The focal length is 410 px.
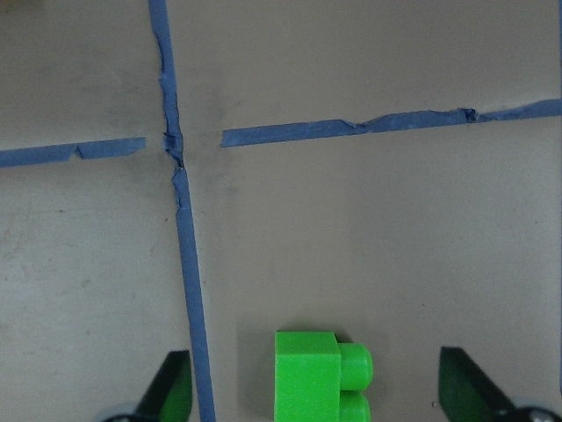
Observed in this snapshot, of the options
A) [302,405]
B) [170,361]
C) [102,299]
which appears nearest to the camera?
[170,361]

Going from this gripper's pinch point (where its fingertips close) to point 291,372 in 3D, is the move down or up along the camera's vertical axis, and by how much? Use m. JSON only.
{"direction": "down", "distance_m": 0.033}

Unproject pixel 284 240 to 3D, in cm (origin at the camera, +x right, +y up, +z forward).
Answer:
(-0.1, -2.0, 25.2)

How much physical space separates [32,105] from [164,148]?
81 millimetres

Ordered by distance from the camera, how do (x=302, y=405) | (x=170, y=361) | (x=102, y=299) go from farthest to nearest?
(x=102, y=299)
(x=302, y=405)
(x=170, y=361)

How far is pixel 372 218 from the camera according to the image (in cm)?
25.1

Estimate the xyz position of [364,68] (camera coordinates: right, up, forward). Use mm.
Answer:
(46, 83, 240)

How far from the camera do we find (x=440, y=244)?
0.833 ft

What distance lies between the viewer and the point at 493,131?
0.246 meters

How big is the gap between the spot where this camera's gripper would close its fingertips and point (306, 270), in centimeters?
9.8

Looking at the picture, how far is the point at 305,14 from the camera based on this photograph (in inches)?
9.26

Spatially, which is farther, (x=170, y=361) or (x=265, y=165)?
(x=265, y=165)

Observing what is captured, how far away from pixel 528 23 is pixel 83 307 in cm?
32.1

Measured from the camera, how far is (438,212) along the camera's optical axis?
0.825ft

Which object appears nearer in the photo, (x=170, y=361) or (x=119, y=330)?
(x=170, y=361)

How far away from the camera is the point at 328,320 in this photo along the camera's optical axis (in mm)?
259

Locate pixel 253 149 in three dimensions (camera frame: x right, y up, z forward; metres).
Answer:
(-0.020, 0.035, 0.245)

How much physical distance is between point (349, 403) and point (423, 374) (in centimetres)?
5.7

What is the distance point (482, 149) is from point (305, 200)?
0.369 ft

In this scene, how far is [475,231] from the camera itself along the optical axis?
25.3 cm

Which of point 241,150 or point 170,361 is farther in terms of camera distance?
point 241,150

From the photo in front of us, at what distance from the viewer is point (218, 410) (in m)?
0.266

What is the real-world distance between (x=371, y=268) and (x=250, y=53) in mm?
150

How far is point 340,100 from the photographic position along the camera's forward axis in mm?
242

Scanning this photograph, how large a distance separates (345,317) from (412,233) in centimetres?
6.8

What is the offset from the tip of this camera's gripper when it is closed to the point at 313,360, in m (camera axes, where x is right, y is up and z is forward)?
(0.005, -0.026, 0.070)

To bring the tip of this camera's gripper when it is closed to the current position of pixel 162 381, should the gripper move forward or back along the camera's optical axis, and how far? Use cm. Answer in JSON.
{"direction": "back", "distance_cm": 3.8}
